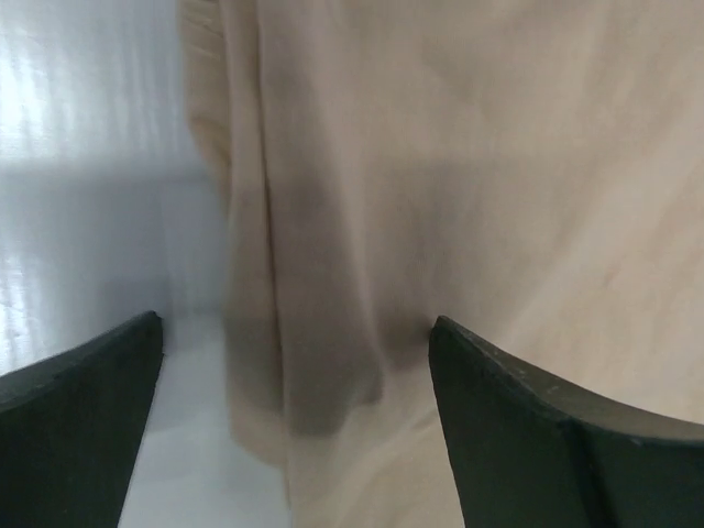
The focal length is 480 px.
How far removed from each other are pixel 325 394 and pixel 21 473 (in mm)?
94

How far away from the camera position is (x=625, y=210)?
0.185 meters

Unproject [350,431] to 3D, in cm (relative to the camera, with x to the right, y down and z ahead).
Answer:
(-0.1, 5.8, 16.5)

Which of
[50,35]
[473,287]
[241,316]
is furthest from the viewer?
[473,287]

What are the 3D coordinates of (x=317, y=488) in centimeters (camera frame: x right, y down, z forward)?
(-1.3, 8.2, 17.1)

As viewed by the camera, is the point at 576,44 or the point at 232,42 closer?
the point at 232,42

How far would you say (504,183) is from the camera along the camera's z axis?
0.515 ft

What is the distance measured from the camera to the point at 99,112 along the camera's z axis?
0.395ft

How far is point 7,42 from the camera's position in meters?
0.108

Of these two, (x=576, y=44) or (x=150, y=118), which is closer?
(x=150, y=118)

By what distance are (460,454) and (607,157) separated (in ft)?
0.385

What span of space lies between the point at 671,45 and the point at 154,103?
0.555 ft

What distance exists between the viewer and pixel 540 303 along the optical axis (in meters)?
0.181

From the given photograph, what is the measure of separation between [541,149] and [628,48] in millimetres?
44

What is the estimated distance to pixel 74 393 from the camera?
0.089 meters

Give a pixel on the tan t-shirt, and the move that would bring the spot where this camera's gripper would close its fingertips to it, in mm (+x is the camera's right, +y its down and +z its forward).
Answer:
(465, 165), offset (53, -49, 2)

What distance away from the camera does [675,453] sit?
50 millimetres

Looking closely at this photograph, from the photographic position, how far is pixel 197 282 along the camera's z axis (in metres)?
0.147
